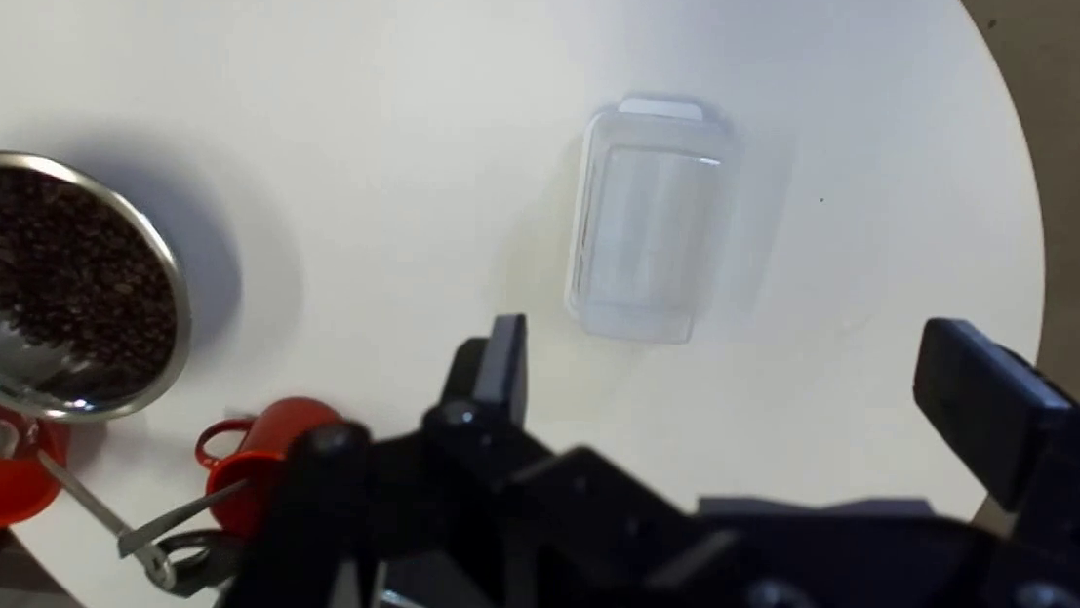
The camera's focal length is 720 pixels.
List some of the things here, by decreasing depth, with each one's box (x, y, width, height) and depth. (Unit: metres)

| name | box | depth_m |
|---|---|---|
| red mug | [195, 397, 147, 141] | 0.547 |
| clear plastic container | [566, 99, 167, 244] | 0.529 |

